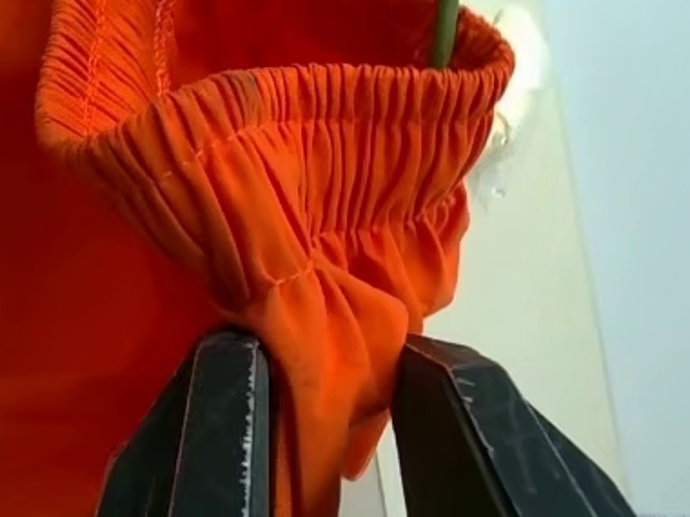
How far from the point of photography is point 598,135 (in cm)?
65.8

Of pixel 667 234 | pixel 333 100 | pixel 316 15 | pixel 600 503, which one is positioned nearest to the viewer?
pixel 600 503

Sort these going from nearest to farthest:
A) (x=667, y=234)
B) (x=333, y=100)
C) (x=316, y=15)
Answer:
1. (x=333, y=100)
2. (x=316, y=15)
3. (x=667, y=234)

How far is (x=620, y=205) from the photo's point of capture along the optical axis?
648mm

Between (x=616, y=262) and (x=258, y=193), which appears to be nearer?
(x=258, y=193)

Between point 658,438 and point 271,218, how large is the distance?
0.63 meters

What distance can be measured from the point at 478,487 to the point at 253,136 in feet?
0.15

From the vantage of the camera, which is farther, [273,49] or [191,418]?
[273,49]

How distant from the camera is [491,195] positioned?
53.3 centimetres

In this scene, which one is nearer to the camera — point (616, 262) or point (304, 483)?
point (304, 483)

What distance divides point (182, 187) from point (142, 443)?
3.0 centimetres

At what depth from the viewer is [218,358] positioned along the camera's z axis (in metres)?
0.07

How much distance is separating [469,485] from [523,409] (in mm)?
10

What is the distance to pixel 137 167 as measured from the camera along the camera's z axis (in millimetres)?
79

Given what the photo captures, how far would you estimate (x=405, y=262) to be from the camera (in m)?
0.10

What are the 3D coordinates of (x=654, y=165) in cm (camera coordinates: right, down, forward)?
(25.8, -7.7, 63.2)

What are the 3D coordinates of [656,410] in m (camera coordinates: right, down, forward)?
(0.264, 0.130, 0.631)

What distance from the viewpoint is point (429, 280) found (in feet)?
0.34

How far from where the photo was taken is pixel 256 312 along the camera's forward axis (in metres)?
0.08

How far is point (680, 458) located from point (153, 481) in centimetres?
65.0

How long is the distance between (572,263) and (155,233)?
1.995 ft

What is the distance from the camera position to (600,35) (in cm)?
65.8

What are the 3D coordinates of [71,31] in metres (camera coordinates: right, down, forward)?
(-0.043, -0.035, 0.111)
